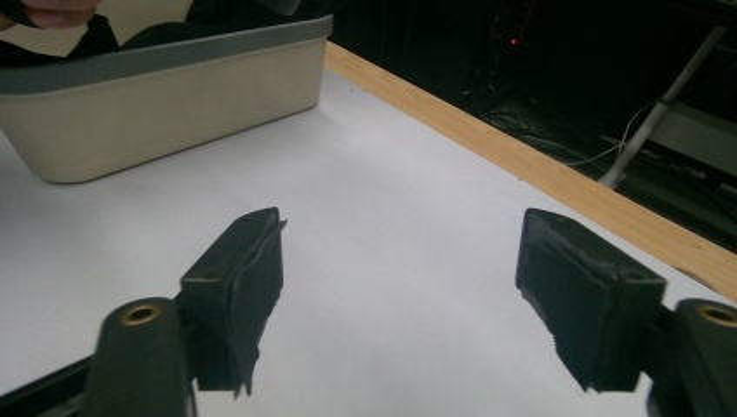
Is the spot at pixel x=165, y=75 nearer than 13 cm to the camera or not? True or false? False
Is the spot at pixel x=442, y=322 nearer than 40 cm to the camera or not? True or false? True
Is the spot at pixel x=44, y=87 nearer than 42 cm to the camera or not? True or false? True
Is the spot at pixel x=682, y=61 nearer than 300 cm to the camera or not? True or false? True
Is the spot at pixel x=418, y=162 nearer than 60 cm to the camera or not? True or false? True
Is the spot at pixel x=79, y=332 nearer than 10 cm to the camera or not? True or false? False
